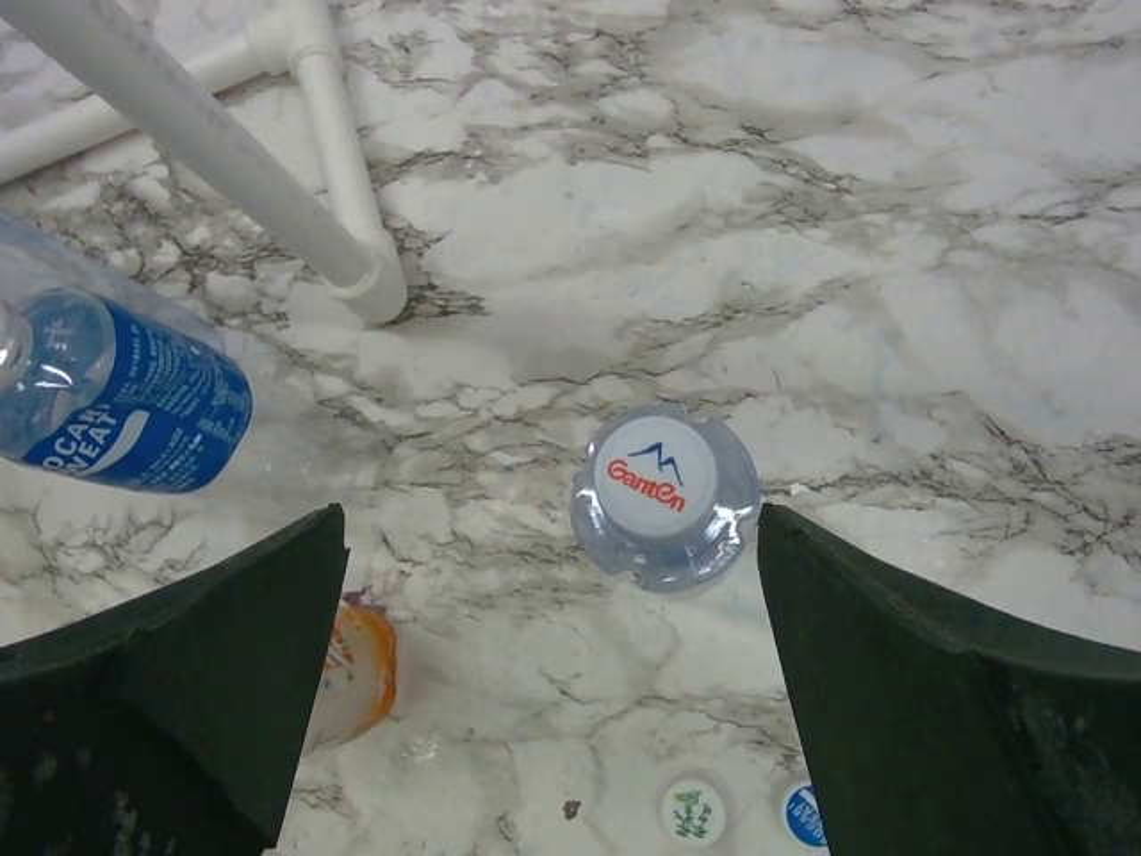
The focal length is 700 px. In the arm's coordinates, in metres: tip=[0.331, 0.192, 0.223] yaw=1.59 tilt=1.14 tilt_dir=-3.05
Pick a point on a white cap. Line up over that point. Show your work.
White cap: pixel (655, 468)
Going straight down, the gripper lands at: (585, 547)
Error right in the picture ≈ 0.021 m
Error up in the picture ≈ 0.017 m
Picture right, in the arm's axes = (cos(yaw), sin(yaw)) = (cos(1.59), sin(1.59)) = (-0.019, 1.000)
Picture up, in the arm's axes = (-sin(yaw), cos(yaw)) = (-1.000, -0.019)
Move = error right × picture right + error up × picture up = 0.021 × (-0.019, 1.000) + 0.017 × (-1.000, -0.019) = (-0.017, 0.021) m
Target = tip + move = (0.331, 0.192) + (-0.017, 0.021) = (0.314, 0.213) m
Distance to move = √((-0.017)² + 0.021²) = 0.027 m
Lined up before moving (within 0.02 m)? 0.027 ≥ 0.02, so no
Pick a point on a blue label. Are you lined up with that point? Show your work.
Blue label: pixel (164, 427)
Going straight down, the gripper lands at: (585, 547)
Error right in the picture ≈ -0.163 m
Error up in the picture ≈ 0.052 m
Picture right, in the arm's axes = (cos(yaw), sin(yaw)) = (cos(1.59), sin(1.59)) = (-0.019, 1.000)
Picture up, in the arm's axes = (-sin(yaw), cos(yaw)) = (-1.000, -0.019)
Move = error right × picture right + error up × picture up = -0.163 × (-0.019, 1.000) + 0.052 × (-1.000, -0.019) = (-0.049, -0.164) m
Target = tip + move = (0.331, 0.192) + (-0.049, -0.164) = (0.282, 0.028) m
Distance to move = √((-0.049)² + (-0.164)²) = 0.171 m
Lined up (within 0.02 m)? 0.171 ≥ 0.02, so no
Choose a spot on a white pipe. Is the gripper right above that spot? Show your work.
White pipe: pixel (90, 36)
Going straight down, the gripper lands at: (585, 547)
Error right in the picture ≈ -0.130 m
Error up in the picture ≈ 0.142 m
Picture right, in the arm's axes = (cos(yaw), sin(yaw)) = (cos(1.59), sin(1.59)) = (-0.019, 1.000)
Picture up, in the arm's axes = (-sin(yaw), cos(yaw)) = (-1.000, -0.019)
Move = error right × picture right + error up × picture up = -0.130 × (-0.019, 1.000) + 0.142 × (-1.000, -0.019) = (-0.140, -0.133) m
Target = tip + move = (0.331, 0.192) + (-0.140, -0.133) = (0.191, 0.059) m
Distance to move = √((-0.140)² + (-0.133)²) = 0.193 m
Lined up (within 0.02 m)? 0.193 ≥ 0.02, so no
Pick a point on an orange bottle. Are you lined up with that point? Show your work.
Orange bottle: pixel (359, 676)
Going straight down, the gripper lands at: (585, 547)
Error right in the picture ≈ -0.121 m
Error up in the picture ≈ -0.042 m
Picture right, in the arm's axes = (cos(yaw), sin(yaw)) = (cos(1.59), sin(1.59)) = (-0.019, 1.000)
Picture up, in the arm's axes = (-sin(yaw), cos(yaw)) = (-1.000, -0.019)
Move = error right × picture right + error up × picture up = -0.121 × (-0.019, 1.000) + (-0.042) × (-1.000, -0.019) = (0.044, -0.120) m
Target = tip + move = (0.331, 0.192) + (0.044, -0.120) = (0.375, 0.072) m
Distance to move = √(0.044² + (-0.120)²) = 0.128 m
Lined up (within 0.02 m)? 0.128 ≥ 0.02, so no
